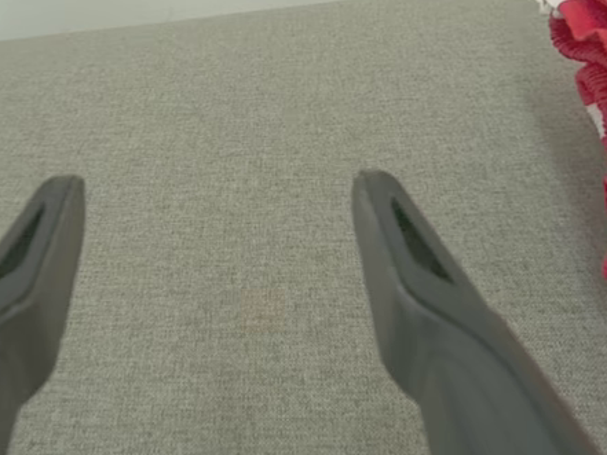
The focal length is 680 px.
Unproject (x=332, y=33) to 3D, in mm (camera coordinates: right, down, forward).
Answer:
(17, -119, 403)

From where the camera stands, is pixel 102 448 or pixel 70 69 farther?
pixel 70 69

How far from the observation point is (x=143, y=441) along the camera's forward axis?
206 millimetres

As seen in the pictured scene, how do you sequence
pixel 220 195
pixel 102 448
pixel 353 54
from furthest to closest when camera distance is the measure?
pixel 353 54, pixel 220 195, pixel 102 448

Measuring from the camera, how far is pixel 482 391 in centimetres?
7.6

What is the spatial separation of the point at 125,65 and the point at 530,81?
22.8cm

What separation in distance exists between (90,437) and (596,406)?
152 mm

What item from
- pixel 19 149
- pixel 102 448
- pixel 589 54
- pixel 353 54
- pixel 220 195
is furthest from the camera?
pixel 353 54

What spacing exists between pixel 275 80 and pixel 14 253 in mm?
279

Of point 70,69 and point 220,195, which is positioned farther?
point 70,69

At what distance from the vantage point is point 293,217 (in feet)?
0.878

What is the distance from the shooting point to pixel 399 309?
8.9 centimetres

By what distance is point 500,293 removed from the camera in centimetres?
23.4

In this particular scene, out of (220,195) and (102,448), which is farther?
(220,195)

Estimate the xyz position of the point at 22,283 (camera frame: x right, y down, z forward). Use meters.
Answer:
(-0.035, 0.007, 0.082)

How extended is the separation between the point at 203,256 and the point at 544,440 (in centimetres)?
19.6

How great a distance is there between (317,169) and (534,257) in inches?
3.71

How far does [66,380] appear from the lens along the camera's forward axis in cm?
22.2

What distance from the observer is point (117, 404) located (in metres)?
0.216

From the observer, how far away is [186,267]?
253mm

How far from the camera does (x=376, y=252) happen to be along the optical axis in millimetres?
98

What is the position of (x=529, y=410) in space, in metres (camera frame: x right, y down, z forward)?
(0.023, 0.019, 0.073)
